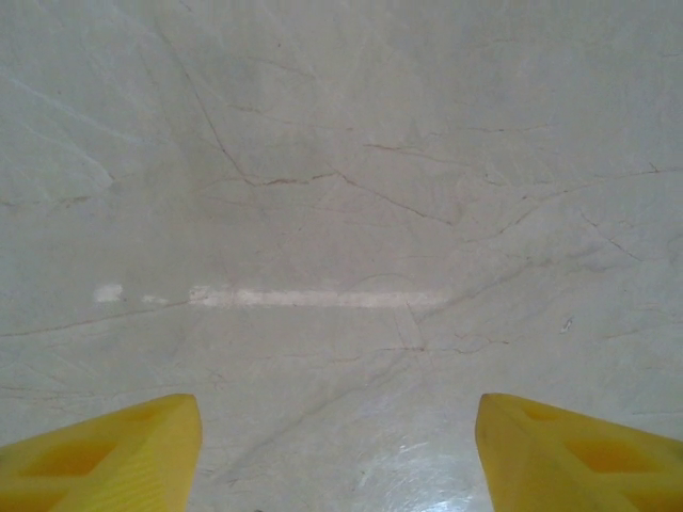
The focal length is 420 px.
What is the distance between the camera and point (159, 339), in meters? ~0.175 meters
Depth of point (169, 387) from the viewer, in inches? ~7.3 inches
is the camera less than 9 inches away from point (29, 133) Yep
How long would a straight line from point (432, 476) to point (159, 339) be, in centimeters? ~18.6 centimeters
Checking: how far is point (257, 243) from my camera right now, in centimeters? ~17.0 centimeters
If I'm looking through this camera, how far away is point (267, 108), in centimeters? ~15.1 centimeters
